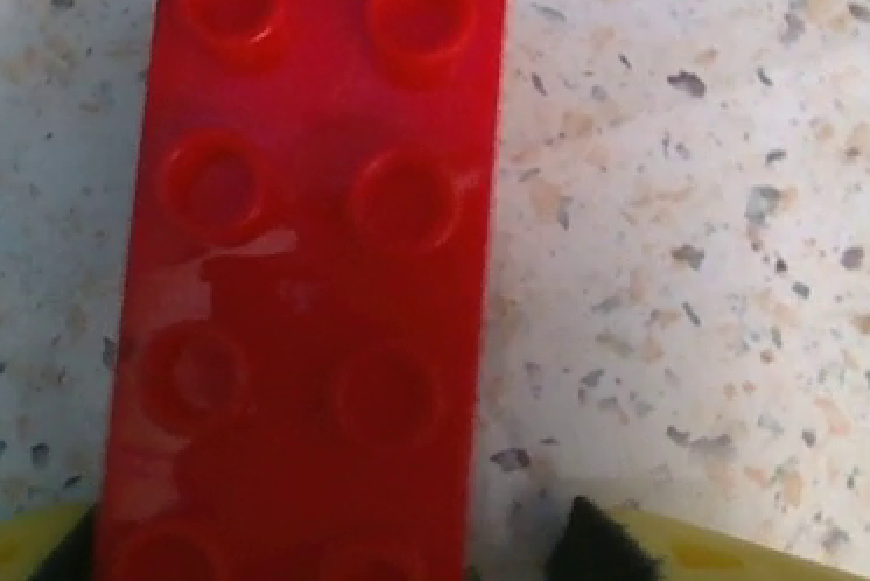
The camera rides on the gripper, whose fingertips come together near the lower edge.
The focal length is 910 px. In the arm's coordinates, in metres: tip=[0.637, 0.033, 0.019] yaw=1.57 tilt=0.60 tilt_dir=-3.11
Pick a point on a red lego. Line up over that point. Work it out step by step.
Red lego: pixel (297, 337)
Spot straight below the gripper: (343, 554)
Offset right in the picture ≈ -0.003 m
Offset up in the picture ≈ 0.022 m
Picture right, in the arm's axes = (cos(yaw), sin(yaw)) = (cos(1.57), sin(1.57)) = (0.001, 1.000)
Picture up, in the arm's axes = (-sin(yaw), cos(yaw)) = (-1.000, 0.001)
Move = offset right · picture right + offset up · picture up = -0.003 · (0.001, 1.000) + 0.022 · (-1.000, 0.001) = (-0.022, -0.003) m
Target = tip + move = (0.637, 0.033) + (-0.022, -0.003) = (0.615, 0.030) m
Length of the move = √((-0.022)² + (-0.003)²) = 0.022 m
Lined up before moving (within 0.02 m)? 0.022 ≥ 0.02, so no
